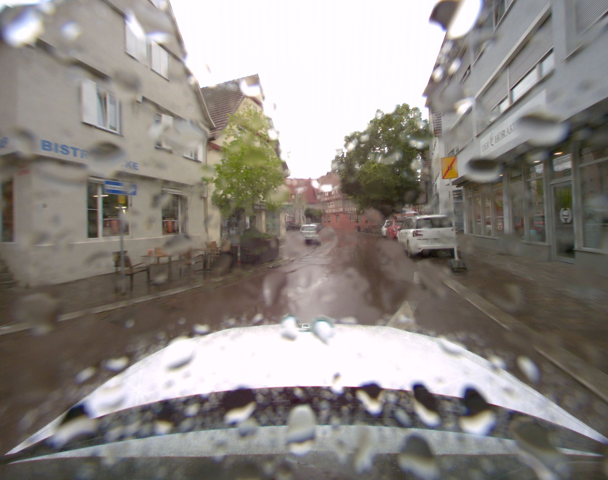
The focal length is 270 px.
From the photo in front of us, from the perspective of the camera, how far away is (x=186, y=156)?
40.5 feet

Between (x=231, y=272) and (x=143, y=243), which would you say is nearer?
(x=231, y=272)

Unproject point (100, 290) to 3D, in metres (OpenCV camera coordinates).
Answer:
(-6.46, 1.54, 8.87)

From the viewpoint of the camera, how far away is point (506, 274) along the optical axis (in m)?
6.64

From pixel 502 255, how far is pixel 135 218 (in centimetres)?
1316

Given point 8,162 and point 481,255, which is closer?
point 8,162

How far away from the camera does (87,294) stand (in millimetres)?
8502

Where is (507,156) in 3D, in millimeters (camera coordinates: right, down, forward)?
(6616, -2703, 8709)

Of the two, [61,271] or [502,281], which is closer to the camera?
[502,281]

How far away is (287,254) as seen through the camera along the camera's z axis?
45.2 feet

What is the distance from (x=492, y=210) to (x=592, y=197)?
4.68 metres

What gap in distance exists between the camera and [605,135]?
17.7 ft

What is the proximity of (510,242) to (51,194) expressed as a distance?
14.8m

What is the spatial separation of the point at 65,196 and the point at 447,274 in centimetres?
1082

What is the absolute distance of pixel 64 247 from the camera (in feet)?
25.7

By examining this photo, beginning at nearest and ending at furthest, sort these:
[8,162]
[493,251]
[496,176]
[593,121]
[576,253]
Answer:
[593,121] → [576,253] → [8,162] → [493,251] → [496,176]

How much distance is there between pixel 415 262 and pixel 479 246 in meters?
5.27

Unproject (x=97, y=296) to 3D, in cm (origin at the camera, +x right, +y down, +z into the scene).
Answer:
(-644, 169, 871)

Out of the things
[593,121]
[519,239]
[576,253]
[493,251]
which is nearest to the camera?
[593,121]

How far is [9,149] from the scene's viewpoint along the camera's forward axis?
679 cm

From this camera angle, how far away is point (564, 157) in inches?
278

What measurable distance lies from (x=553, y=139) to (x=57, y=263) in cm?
1353

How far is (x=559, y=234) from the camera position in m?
7.75
